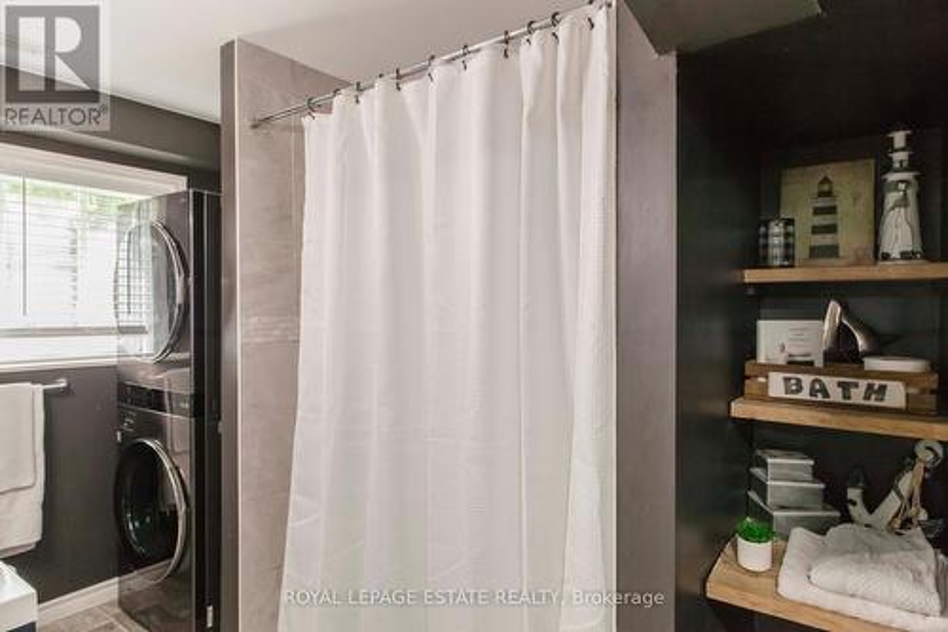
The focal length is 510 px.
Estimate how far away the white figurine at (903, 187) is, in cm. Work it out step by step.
Edges: (894, 130), (900, 260)
True size ≈ 30.1 cm
Apparent size = √((900 − 894)² + (260 − 130)²) = 130 px
Depth = focal length × true size ÷ apparent size = 510 × 30.1 ÷ 130 = 118.1 cm
